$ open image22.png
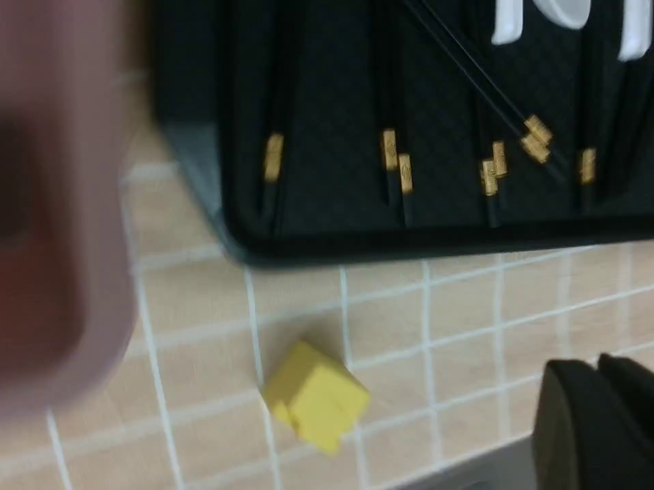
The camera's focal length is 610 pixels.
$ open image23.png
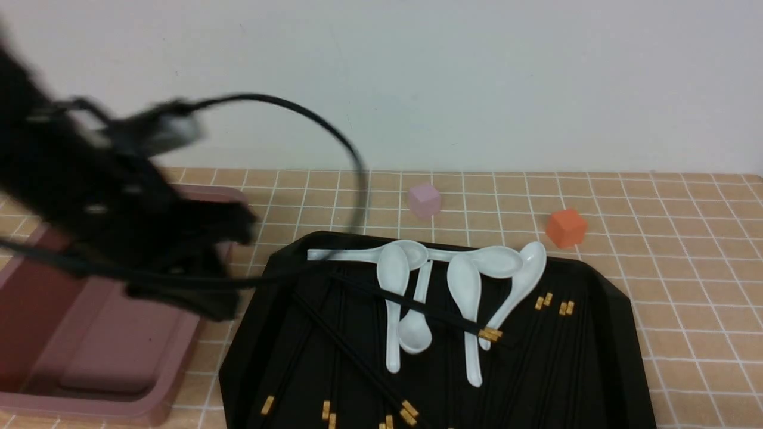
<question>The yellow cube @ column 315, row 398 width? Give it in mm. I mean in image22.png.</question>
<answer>48 mm</answer>
